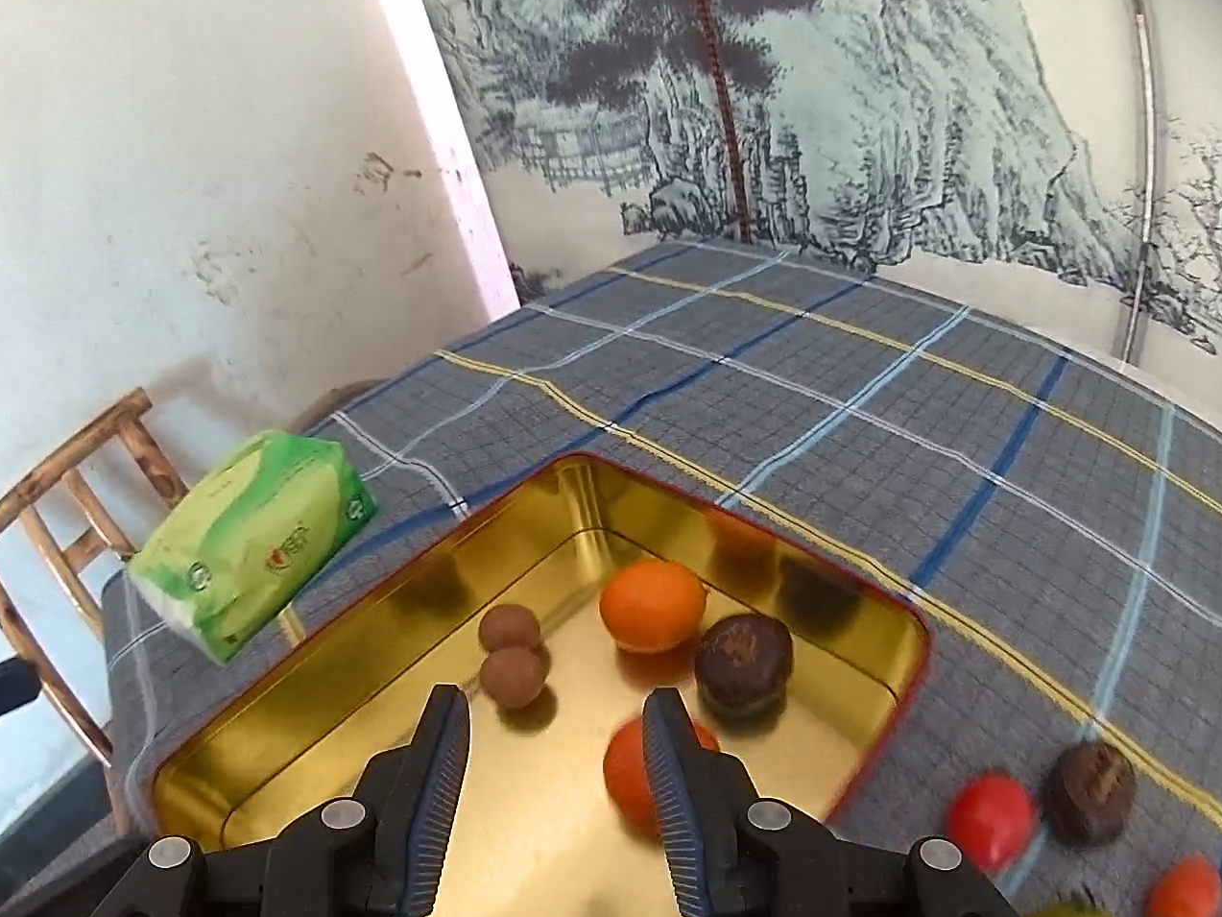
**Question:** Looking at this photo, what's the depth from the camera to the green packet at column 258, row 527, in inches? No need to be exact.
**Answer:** 11 in or so.

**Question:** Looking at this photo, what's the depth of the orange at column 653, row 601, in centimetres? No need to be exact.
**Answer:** I'd estimate 22 cm.

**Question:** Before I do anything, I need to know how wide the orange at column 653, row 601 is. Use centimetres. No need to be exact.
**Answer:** I'd say 4 cm.

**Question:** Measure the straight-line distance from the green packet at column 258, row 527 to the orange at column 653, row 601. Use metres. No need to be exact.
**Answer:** My estimate is 0.21 m.

